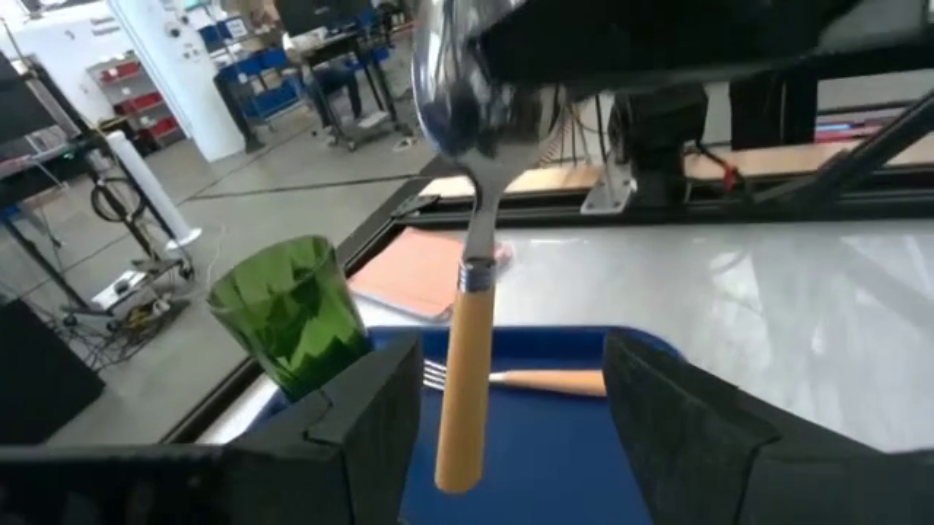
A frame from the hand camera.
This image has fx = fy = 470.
gripper line to the fork, vertical (wrist cam)	Down by 149 mm
gripper line to the tray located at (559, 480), vertical (wrist cam)	Down by 177 mm
the tray depth along approach from the jaw tips	142 mm
remaining stroke from the gripper tips to the fork	213 mm
the tray sideways distance from gripper	Right by 46 mm
